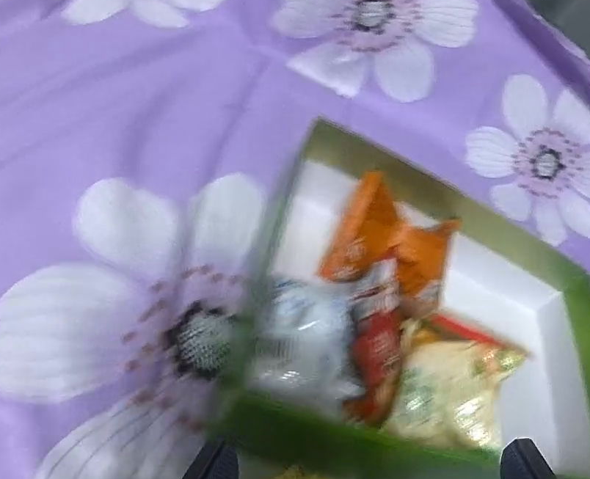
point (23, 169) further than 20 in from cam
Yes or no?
no
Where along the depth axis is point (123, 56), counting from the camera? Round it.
Estimated at 35 cm.
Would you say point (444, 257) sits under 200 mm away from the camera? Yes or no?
no
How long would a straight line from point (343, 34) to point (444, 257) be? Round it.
Around 31 cm, point to point.
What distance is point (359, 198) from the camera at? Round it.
Depth: 30 cm.
